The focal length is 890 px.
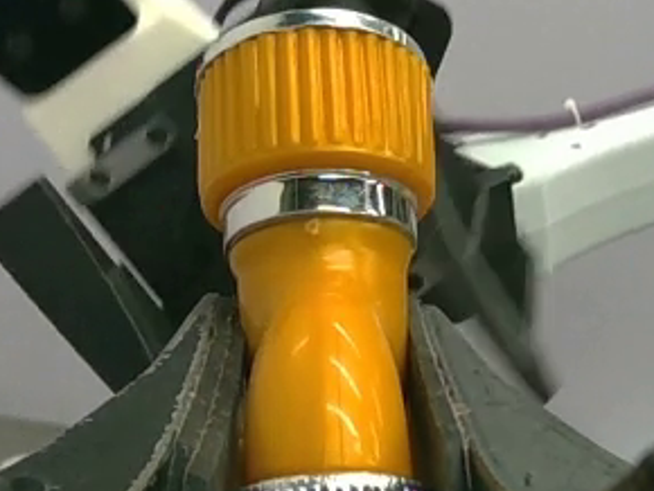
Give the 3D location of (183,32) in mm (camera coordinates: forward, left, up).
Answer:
(256, 42, 62)

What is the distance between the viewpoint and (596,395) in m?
0.856

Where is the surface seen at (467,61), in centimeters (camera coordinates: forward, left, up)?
(77.2, -12.4, 16.2)

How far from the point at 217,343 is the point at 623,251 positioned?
28.98 inches

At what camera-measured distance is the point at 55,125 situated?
0.257 m

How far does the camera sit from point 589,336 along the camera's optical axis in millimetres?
835

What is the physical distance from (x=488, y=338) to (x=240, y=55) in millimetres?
95

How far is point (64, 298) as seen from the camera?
0.742 feet

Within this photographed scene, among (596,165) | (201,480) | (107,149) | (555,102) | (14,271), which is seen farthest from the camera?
(555,102)

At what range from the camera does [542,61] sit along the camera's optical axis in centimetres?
75.8

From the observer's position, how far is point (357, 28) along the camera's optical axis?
13.0 centimetres

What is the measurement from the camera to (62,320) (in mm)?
226

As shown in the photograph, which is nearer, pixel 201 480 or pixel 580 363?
pixel 201 480

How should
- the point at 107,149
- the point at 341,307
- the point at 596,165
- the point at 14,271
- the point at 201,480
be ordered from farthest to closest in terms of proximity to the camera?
the point at 596,165 → the point at 107,149 → the point at 14,271 → the point at 341,307 → the point at 201,480

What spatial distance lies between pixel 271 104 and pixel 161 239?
0.139 meters

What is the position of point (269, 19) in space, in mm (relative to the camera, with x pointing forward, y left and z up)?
(130, 8, 33)

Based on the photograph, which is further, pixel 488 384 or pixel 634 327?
pixel 634 327

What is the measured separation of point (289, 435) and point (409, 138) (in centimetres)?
4.7

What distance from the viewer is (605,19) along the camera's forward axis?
29.03 inches

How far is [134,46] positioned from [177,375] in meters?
0.166

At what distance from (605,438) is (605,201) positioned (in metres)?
0.548

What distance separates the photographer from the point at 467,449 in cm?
8.5

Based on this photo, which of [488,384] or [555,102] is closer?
[488,384]
